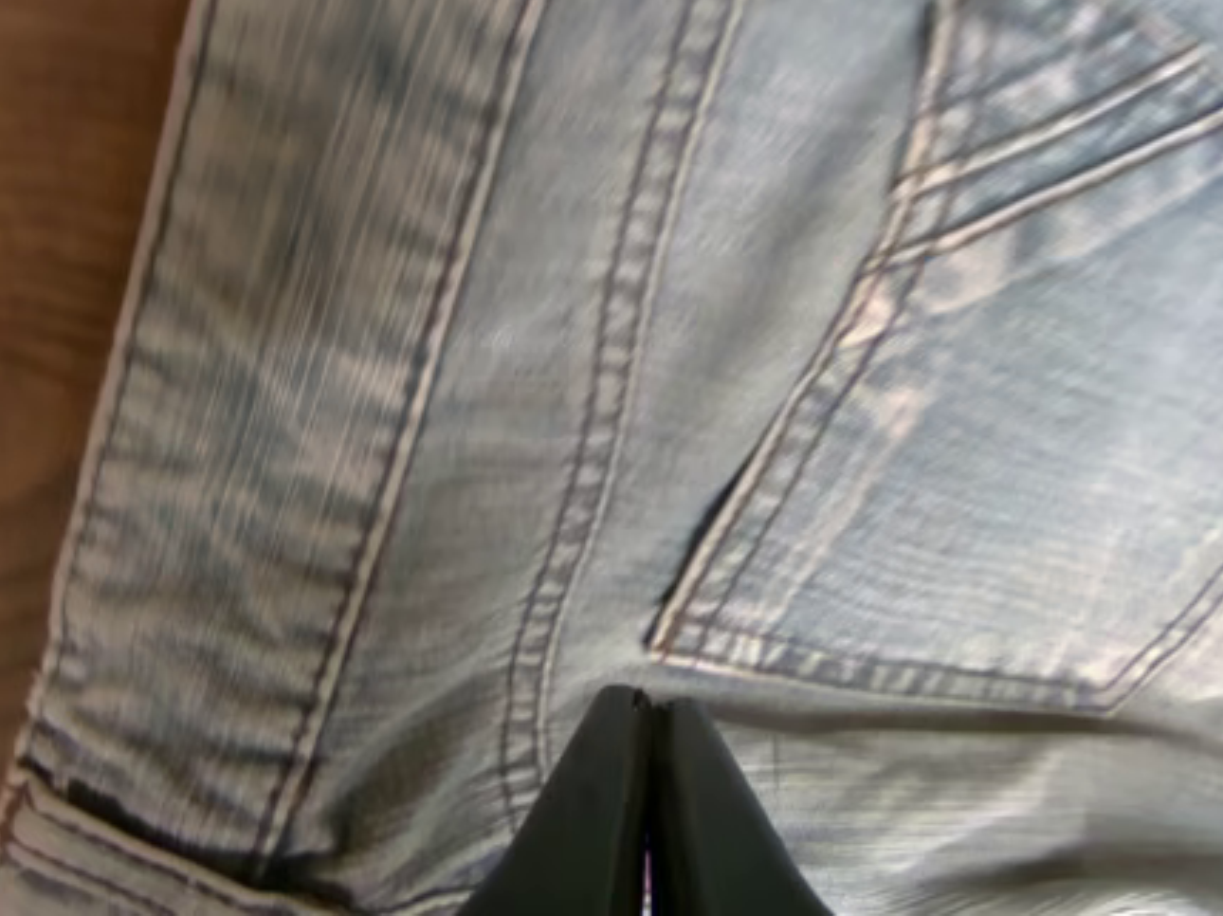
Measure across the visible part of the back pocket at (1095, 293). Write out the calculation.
Physical size ≈ 13.8 cm
Opposite edges: (924, 699), (1199, 49)
Size in pixels = √((1199 − 924)² + (699 − 49)²) = 706 px
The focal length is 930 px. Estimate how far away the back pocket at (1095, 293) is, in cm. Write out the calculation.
Depth = focal length × physical size / size in pixels = 930 × 13.8 / 706 = 18.2 cm
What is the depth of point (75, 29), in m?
0.133
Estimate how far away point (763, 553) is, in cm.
17.8
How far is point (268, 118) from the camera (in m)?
0.141
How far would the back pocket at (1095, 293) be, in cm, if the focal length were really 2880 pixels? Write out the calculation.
Depth = focal length × physical size / size in pixels = 2880 × 13.8 / 706 = 56.3 cm
